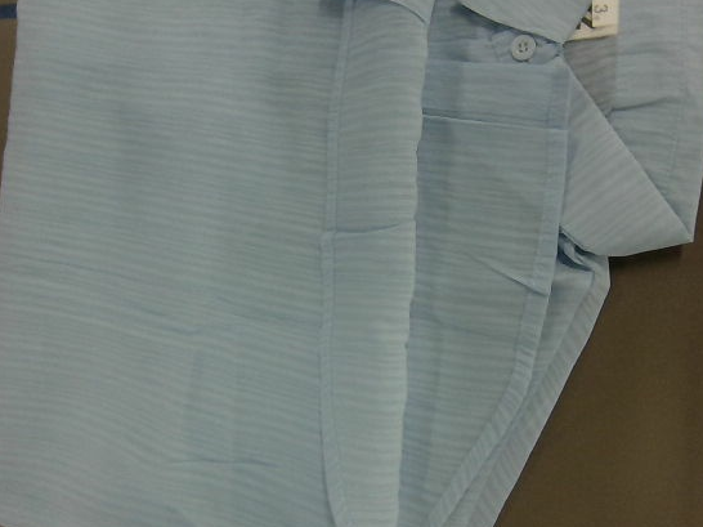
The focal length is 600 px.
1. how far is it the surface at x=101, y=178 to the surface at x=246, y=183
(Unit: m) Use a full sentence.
The real-world distance between the surface at x=101, y=178 and the surface at x=246, y=183 is approximately 0.094 meters.
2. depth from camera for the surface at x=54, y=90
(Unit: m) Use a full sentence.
The distance from the camera to the surface at x=54, y=90 is 0.368 meters.
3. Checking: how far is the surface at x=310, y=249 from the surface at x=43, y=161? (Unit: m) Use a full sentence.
The Euclidean distance from the surface at x=310, y=249 to the surface at x=43, y=161 measures 0.182 meters.
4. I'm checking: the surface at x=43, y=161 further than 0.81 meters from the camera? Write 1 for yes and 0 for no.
0
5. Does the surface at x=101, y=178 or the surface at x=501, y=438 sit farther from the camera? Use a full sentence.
As for the surface at x=101, y=178 and the surface at x=501, y=438, the farther away is the surface at x=101, y=178.
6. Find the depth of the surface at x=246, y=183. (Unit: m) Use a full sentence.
In this image, the depth of the surface at x=246, y=183 is roughly 0.331 meters.
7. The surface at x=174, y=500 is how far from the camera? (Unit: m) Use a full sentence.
The estimated depth of the surface at x=174, y=500 from the camera is 0.329 meters.
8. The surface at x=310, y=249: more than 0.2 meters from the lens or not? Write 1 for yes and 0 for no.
1
